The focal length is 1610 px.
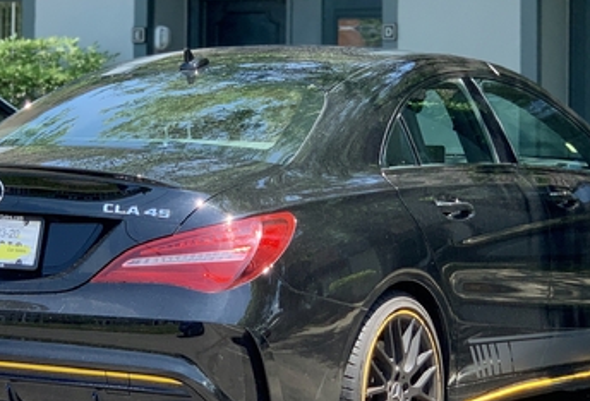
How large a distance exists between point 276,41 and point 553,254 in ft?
38.1

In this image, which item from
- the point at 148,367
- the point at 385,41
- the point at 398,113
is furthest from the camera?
the point at 385,41

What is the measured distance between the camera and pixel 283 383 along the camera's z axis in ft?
16.6

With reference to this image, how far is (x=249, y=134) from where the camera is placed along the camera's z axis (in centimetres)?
557

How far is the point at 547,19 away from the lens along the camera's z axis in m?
15.9

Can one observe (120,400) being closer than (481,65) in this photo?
Yes

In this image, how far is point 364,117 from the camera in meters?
5.75

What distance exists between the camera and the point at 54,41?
16.9 m

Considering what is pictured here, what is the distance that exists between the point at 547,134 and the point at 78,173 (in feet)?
8.36

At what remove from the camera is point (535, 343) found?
637 centimetres

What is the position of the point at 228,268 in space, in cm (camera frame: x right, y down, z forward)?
(-20, 21, 497)

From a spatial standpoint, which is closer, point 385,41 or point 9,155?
point 9,155

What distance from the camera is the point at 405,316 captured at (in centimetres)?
557

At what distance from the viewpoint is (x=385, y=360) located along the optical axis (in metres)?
5.46

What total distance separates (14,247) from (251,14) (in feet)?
43.0

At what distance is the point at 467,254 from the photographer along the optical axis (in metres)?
5.94

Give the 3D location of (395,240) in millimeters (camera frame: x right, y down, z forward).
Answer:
(344, 138, 5536)

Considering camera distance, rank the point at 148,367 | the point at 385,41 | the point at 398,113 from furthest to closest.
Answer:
the point at 385,41 > the point at 398,113 > the point at 148,367

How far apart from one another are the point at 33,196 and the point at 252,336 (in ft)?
2.82

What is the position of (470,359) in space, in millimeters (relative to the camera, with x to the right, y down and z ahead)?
(647, 583, 5966)

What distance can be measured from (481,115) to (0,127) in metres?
1.90

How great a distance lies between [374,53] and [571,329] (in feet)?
4.63

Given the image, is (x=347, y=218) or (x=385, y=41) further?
(x=385, y=41)
